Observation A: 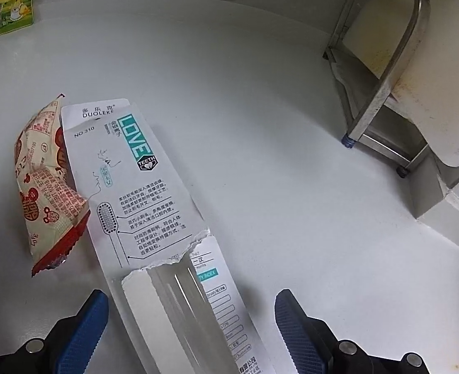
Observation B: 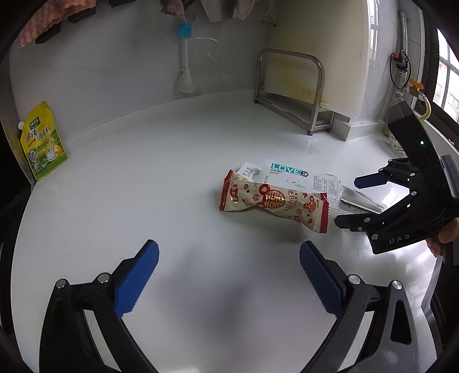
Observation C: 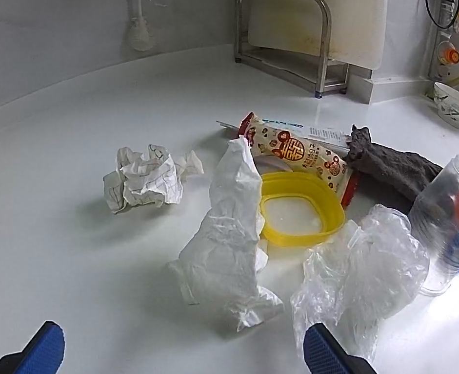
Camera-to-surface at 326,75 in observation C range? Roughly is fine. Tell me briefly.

Close to 47 centimeters.

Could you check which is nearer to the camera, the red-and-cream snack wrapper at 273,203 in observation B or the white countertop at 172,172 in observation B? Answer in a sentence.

The red-and-cream snack wrapper is the nearer one.

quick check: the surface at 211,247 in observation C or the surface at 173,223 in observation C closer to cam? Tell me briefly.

Going with the surface at 211,247 in observation C.

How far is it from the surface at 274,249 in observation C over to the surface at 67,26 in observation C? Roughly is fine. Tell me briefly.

Estimated: 44 centimeters.

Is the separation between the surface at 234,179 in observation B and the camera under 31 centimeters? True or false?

True.

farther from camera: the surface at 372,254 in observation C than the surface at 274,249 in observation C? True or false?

False.

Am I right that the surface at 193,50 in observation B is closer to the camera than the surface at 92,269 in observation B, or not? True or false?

False.

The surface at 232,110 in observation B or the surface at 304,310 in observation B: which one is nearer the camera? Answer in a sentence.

The surface at 304,310 in observation B is the nearer one.

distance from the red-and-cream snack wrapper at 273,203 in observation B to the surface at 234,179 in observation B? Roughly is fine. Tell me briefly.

About 5 centimeters, straight-line.

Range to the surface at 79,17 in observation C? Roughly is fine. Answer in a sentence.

It's about 38 centimeters away.

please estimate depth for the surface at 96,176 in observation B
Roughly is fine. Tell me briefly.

Depth: 24 centimeters.

